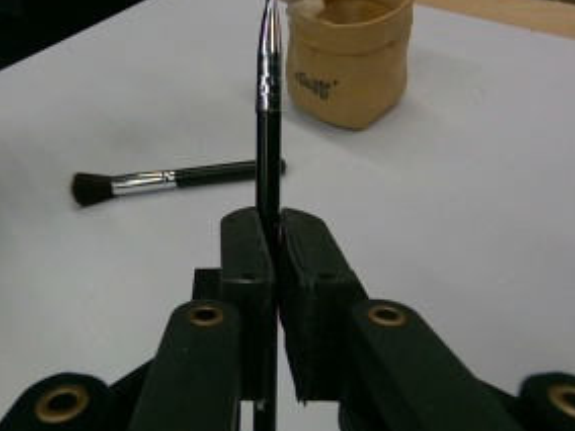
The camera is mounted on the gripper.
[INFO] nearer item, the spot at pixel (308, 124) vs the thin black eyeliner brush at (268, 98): thin black eyeliner brush at (268, 98)
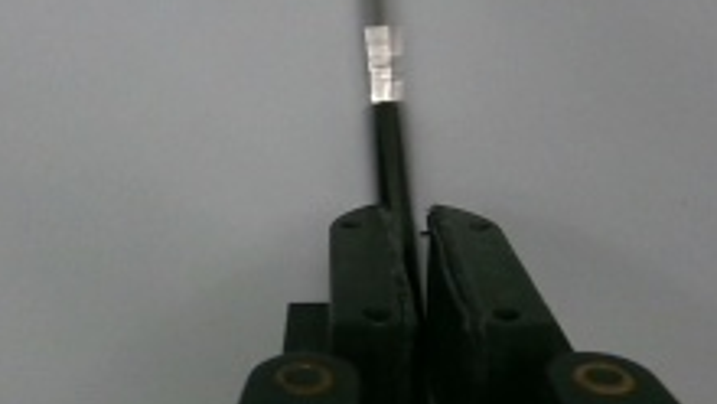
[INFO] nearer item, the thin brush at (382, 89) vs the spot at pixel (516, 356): spot at pixel (516, 356)
